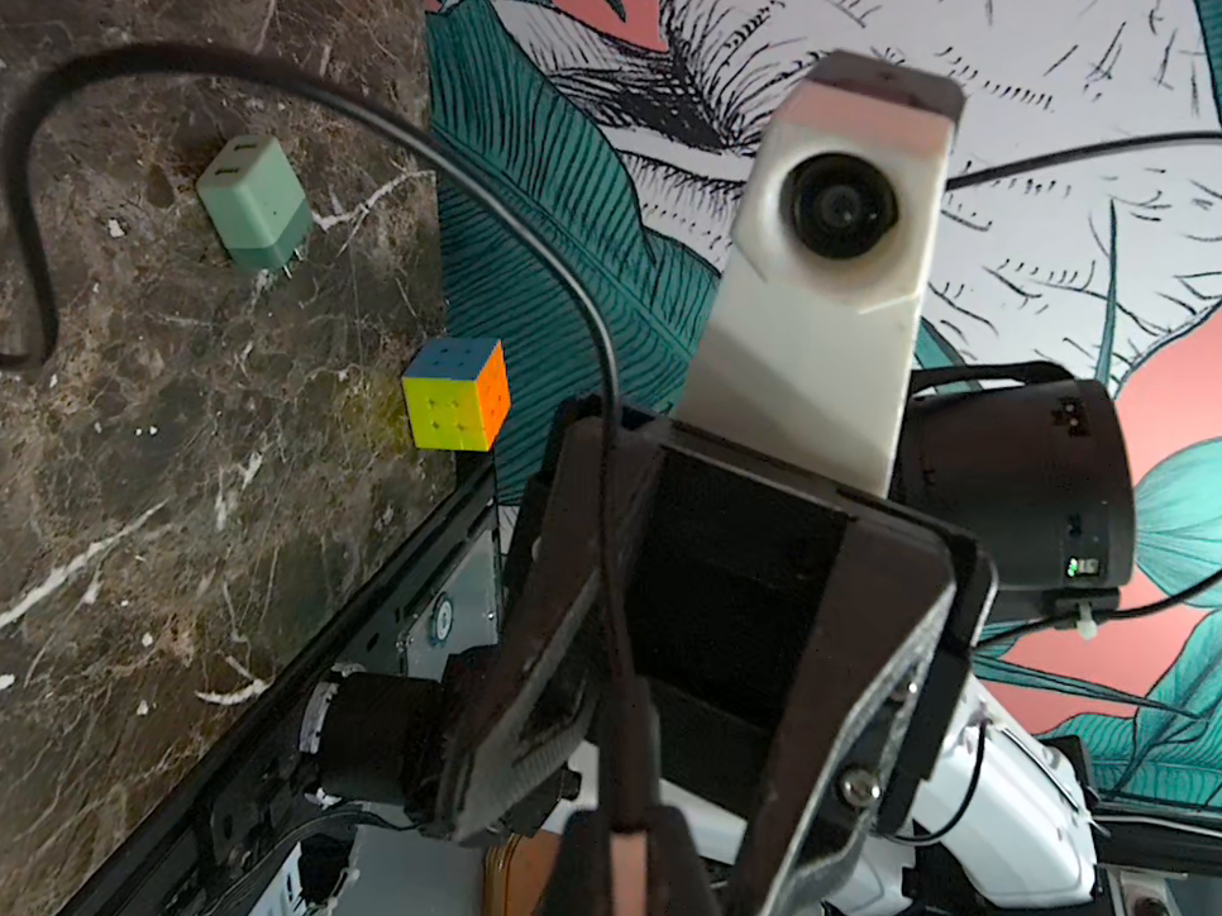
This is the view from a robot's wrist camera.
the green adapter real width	43 millimeters.
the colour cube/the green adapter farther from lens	The colour cube.
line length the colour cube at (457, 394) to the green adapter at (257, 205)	223 millimeters.
